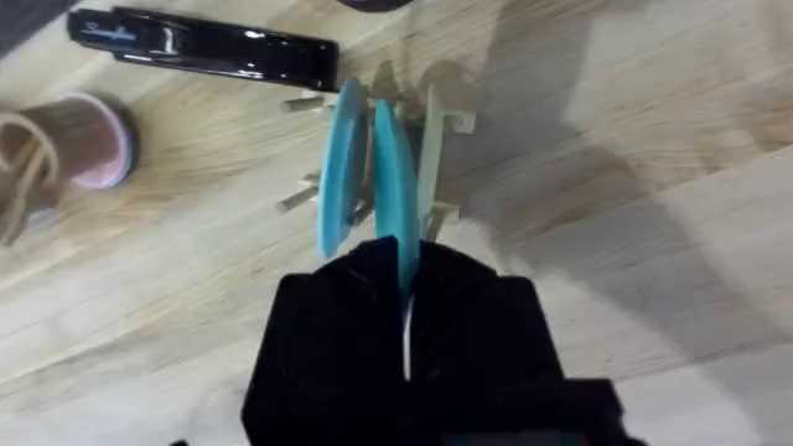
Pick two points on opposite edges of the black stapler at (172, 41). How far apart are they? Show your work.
Real size ~ 17.9 cm
Edges: (69, 26), (337, 66)
Size in pixels = sqrt((337 - 69)**2 + (66 - 26)**2) = 271 px
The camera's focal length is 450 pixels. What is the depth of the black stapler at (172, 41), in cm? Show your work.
Depth = focal length * real size / size in pixels = 450 * 17.9 / 271 = 29.7 cm
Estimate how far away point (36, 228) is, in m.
0.439
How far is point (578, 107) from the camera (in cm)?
30.9
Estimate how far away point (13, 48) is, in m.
0.393
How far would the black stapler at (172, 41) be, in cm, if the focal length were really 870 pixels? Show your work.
Depth = focal length * real size / size in pixels = 870 * 17.9 / 271 = 57.5 cm
